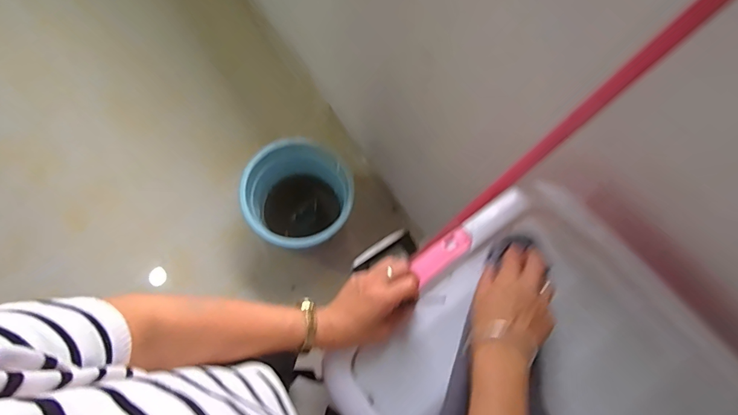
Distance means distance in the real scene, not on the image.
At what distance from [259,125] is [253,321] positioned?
4.949 ft

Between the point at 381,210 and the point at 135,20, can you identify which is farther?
the point at 135,20

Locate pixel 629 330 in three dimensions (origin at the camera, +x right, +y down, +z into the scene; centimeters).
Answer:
(30.5, 14.5, 52.4)

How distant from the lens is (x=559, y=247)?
572 mm

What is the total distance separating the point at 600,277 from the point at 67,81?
2371 millimetres

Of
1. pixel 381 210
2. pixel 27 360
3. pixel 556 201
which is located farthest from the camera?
pixel 381 210

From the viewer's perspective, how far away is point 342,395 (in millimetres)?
526

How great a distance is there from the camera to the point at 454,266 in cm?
55.8

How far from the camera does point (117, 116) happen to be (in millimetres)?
2068

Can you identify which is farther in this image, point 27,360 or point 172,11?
point 172,11

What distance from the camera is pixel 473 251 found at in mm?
559

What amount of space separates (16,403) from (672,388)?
23.54 inches

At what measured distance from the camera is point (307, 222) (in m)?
1.441

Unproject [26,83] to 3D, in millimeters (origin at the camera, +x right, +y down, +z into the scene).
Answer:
(-1617, -584, 1951)

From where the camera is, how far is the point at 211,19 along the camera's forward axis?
7.711 feet

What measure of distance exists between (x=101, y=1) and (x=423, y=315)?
2.647m

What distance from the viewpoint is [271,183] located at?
1.409m

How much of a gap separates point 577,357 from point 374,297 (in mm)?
268

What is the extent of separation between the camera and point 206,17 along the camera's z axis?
234.9 cm

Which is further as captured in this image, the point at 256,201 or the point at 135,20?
the point at 135,20

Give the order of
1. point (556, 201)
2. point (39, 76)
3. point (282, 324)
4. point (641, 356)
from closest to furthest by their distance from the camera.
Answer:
point (282, 324) < point (641, 356) < point (556, 201) < point (39, 76)

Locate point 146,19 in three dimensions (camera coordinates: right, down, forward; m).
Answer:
(-1.257, -1.060, 2.367)

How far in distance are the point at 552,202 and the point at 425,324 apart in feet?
0.759
